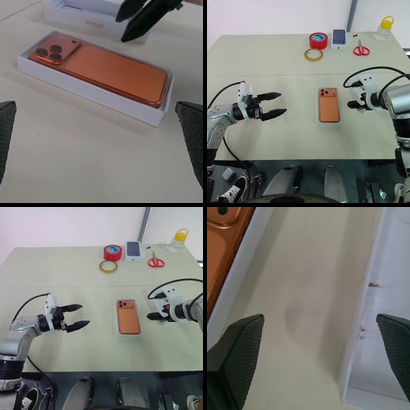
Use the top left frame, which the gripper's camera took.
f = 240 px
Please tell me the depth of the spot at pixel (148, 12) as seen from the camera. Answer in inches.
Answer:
12.2
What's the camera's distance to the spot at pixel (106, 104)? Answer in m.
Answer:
0.251
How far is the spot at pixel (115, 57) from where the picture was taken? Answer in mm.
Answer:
297
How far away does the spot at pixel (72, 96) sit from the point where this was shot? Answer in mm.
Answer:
255
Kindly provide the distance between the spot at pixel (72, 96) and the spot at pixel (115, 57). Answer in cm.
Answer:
8.2
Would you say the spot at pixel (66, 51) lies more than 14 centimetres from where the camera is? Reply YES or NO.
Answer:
YES
